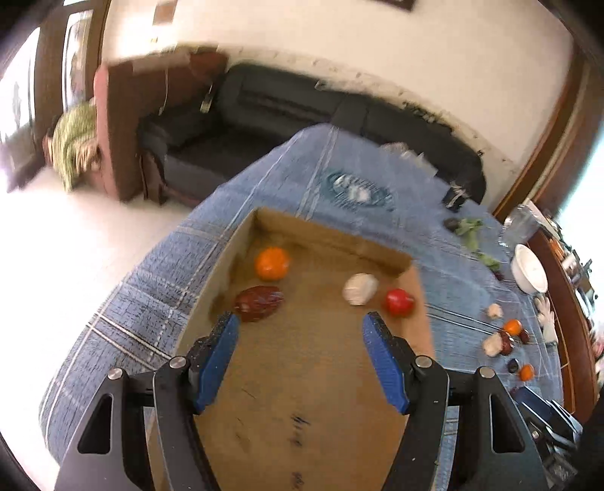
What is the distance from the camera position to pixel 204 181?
3.298ft

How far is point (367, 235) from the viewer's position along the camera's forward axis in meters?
0.328

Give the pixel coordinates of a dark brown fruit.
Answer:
(259,302)

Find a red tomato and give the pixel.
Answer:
(399, 301)

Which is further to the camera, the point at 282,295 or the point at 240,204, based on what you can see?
the point at 240,204

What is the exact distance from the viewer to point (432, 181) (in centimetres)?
58.5

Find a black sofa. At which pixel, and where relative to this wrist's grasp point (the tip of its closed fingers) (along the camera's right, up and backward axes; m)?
(302,113), offset (0.007, 0.857, -1.047)

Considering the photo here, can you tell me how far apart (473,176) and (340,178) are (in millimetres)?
1216

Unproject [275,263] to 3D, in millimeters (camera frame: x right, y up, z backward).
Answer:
(-24, -9, -219)

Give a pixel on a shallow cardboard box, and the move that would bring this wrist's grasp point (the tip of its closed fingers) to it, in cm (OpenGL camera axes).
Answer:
(313,377), offset (1.0, -6.8, -4.3)

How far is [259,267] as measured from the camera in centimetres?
22.0

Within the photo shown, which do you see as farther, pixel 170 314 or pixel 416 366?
pixel 170 314

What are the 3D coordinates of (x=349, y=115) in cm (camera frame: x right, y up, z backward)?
(27.2, 77.8, -112.0)

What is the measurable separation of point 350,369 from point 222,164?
42.18 inches

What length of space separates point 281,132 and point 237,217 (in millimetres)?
1142

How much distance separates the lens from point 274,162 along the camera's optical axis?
390mm

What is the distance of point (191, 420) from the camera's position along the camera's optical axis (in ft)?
0.155

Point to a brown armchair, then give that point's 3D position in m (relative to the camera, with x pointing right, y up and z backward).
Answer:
(125,125), at (-0.947, 0.694, -0.832)

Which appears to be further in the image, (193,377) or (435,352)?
(435,352)

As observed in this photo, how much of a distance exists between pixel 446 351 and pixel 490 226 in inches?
21.42

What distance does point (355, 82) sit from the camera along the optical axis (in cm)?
109.6

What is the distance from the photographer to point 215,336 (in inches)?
3.54
